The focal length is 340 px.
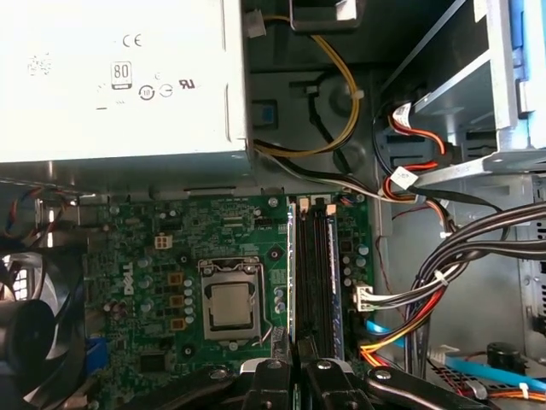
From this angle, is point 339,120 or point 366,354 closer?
point 366,354

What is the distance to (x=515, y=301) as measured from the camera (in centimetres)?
30.6

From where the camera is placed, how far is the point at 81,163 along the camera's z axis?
153 mm

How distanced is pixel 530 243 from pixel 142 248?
272mm

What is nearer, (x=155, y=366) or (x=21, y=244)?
(x=21, y=244)

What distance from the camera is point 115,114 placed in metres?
0.141

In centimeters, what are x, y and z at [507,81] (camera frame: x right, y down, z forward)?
(9.8, -5.3, 13.9)

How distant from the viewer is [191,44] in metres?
0.143

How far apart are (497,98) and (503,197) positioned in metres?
0.141

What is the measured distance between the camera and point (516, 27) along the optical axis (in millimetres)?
144

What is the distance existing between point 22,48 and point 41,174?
2.46 inches

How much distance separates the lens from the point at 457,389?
23.9 cm

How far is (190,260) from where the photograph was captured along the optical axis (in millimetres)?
281

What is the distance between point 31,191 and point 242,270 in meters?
0.156

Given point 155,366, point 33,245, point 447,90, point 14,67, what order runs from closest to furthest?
point 14,67
point 447,90
point 33,245
point 155,366

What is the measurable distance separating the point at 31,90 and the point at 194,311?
19.6cm

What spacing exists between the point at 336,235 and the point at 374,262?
53 mm

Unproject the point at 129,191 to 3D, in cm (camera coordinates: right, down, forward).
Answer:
(-12.1, -1.5, 28.6)

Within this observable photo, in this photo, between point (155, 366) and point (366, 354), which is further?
point (155, 366)

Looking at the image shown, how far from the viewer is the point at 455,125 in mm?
269

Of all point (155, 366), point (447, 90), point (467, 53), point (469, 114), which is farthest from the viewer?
point (155, 366)

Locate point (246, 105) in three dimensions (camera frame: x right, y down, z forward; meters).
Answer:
(-0.011, -0.044, 0.144)

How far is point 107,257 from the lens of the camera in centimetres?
28.1
